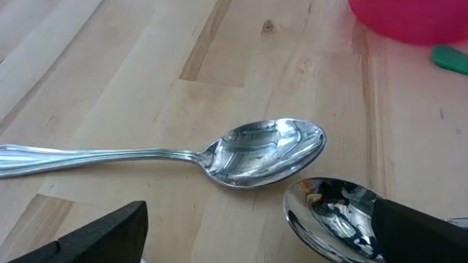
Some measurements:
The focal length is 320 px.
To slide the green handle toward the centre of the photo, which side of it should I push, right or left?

Right.

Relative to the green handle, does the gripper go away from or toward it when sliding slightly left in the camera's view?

Away from.

